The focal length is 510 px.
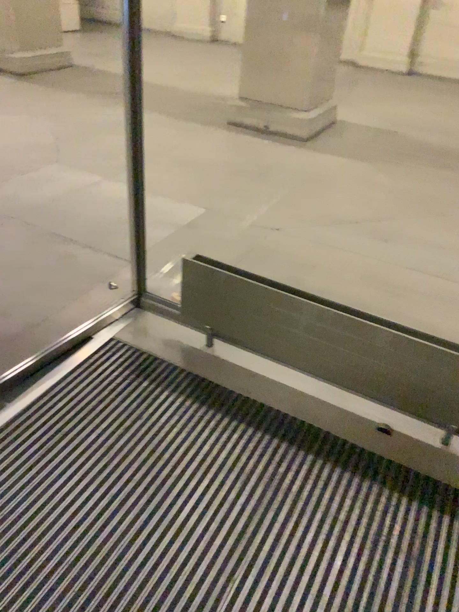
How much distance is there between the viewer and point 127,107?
6.28ft

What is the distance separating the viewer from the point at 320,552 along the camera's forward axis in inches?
57.1

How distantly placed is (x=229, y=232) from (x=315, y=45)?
2.29m

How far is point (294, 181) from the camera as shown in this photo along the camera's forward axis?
3.85 metres

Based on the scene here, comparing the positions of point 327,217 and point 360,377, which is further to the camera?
point 327,217

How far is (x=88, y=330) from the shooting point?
2.18m

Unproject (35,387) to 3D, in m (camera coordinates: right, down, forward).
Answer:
(-0.72, 0.33, 1.89)

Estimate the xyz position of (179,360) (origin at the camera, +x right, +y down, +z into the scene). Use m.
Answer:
(-0.20, 0.25, 2.08)

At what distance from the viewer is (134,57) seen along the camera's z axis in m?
1.78

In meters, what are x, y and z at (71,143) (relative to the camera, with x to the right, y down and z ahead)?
(-1.30, -1.29, 4.20)

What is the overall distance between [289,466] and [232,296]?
0.66 m

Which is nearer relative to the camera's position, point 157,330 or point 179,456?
point 179,456

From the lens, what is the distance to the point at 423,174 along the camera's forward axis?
4.21 meters

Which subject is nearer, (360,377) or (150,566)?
(150,566)

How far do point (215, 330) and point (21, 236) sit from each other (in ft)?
4.59

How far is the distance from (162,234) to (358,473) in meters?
1.82

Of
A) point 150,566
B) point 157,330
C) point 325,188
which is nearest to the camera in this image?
point 150,566

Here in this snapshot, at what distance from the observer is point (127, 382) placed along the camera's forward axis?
1.96 m

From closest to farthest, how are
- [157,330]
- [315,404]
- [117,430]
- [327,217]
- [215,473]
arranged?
[215,473] → [117,430] → [315,404] → [157,330] → [327,217]

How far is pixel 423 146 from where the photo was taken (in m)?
4.88

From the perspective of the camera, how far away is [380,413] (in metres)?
1.92

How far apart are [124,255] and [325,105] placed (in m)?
2.94

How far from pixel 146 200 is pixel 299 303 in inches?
72.2
